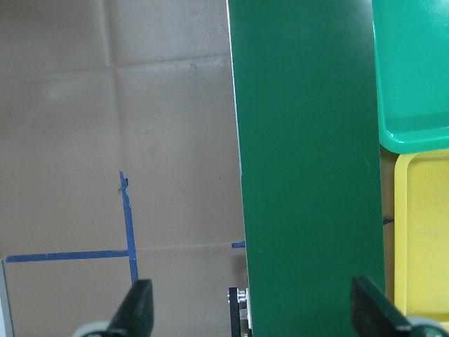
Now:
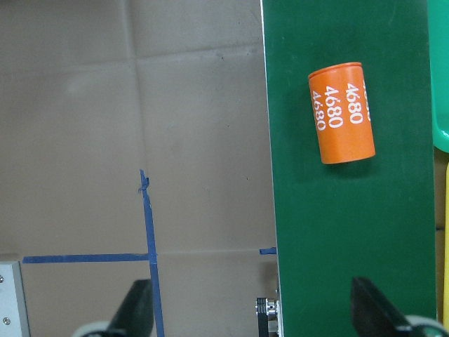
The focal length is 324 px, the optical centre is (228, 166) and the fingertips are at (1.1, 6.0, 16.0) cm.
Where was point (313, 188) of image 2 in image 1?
[279, 187]
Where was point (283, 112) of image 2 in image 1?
[250, 118]
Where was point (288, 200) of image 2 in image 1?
[255, 197]
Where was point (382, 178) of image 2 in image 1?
[338, 179]
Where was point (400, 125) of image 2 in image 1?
[352, 133]
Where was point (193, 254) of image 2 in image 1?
[170, 249]
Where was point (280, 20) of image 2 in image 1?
[245, 38]
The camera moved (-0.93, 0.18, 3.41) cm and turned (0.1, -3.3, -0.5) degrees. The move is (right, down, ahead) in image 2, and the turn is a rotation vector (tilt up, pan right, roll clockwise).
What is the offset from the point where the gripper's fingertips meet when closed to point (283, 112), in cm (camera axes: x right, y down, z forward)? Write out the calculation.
Same point in image 1: (250, 118)
Lens distortion: small
Without the rotation = (250, 118) rotated by (-0.1, 3.3, 0.5) degrees = (269, 119)
Parallax in x = 269 - 283 = -14 px
Pixels from centre = 269 - 228 = 41 px
Depth = (focal length · move right - pixels from centre · move ahead) / parallax = (324 · (-0.93) - 41 · 3.41) / (-14) = (-301.32 - 139.81) / (-14) = -441.13 / (-14) = 31.5 cm
Right of the camera = (x - centre x) · depth / focal length = (283 - 228) · 31.5 / 324 = 5.3 cm
Down from the camera = (y - centre y) · depth / focal length = (112 - 166) · 31.5 / 324 = -5.2 cm
From the fingertips = (right, down, depth) - fingertips = (5.3, -5.2, 31.5) - (1.1, 6.0, 16.0) = (4.2, -11.2, 15.5) cm
Between the fingers? no
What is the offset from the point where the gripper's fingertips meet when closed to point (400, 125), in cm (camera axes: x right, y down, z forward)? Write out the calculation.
Same point in image 1: (352, 133)
Lens distortion: small
Without the rotation = (352, 133) rotated by (-0.1, 3.3, 0.5) degrees = (374, 134)
Parallax in x = 374 - 400 = -26 px
Pixels from centre = 374 - 228 = 146 px
Depth = (focal length · move right - pixels from centre · move ahead) / parallax = (324 · (-0.93) - 146 · 3.41) / (-26) = (-301.32 - 497.86) / (-26) = -799.18 / (-26) = 30.7 cm
Right of the camera = (x - centre x) · depth / focal length = (400 - 228) · 30.7 / 324 = 16.3 cm
Down from the camera = (y - centre y) · depth / focal length = (125 - 166) · 30.7 / 324 = -3.9 cm
From the fingertips = (right, down, depth) - fingertips = (16.3, -3.9, 30.7) - (1.1, 6.0, 16.0) = (15.2, -9.9, 14.7) cm
Between the fingers? no
